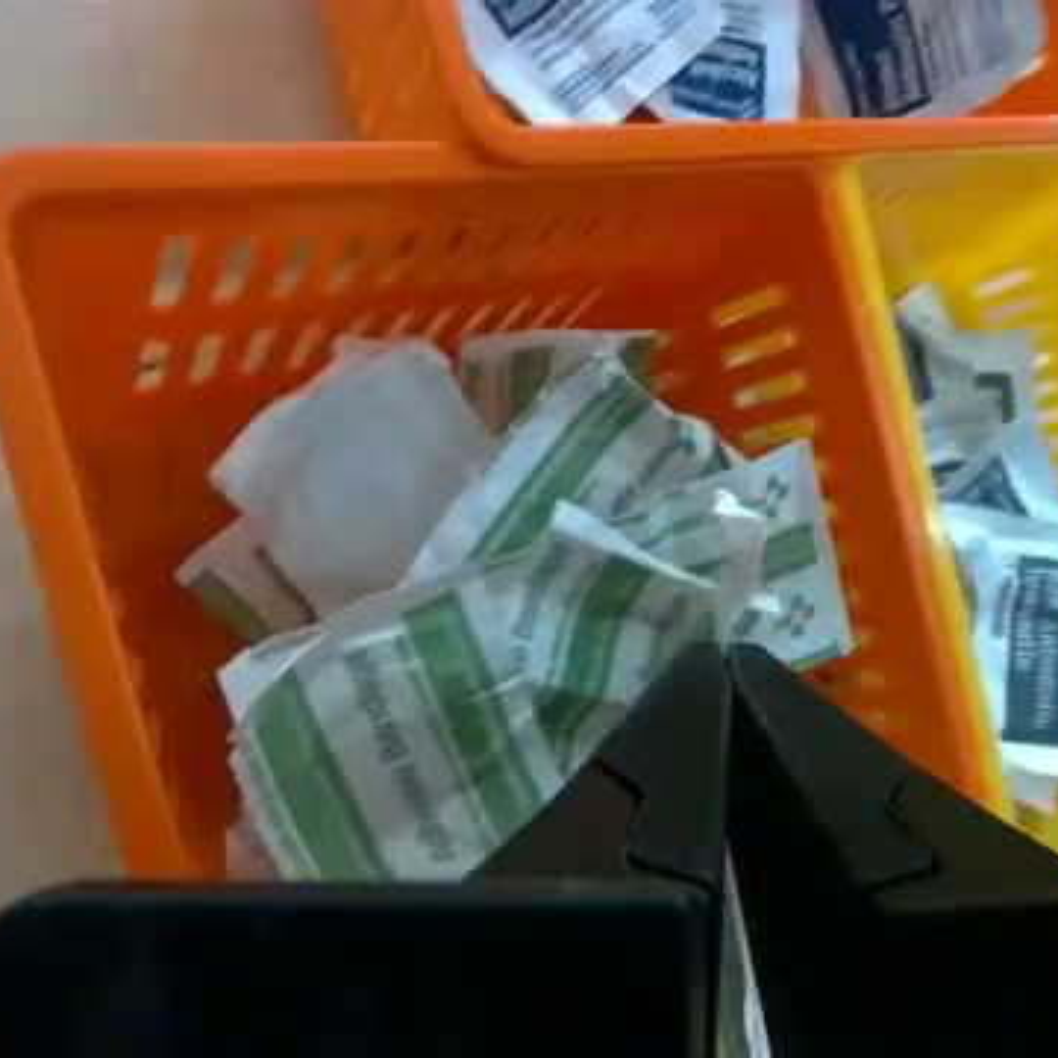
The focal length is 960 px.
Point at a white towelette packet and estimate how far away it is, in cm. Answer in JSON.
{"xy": [342, 474], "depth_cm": 12.2}
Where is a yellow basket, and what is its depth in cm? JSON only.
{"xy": [1053, 233], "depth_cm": 22.4}
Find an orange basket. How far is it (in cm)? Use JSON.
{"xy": [412, 86], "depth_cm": 12.0}
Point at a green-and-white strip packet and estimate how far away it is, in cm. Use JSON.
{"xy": [512, 362], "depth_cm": 14.9}
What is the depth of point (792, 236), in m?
0.14
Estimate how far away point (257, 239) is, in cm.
10.5
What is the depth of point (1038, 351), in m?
0.23
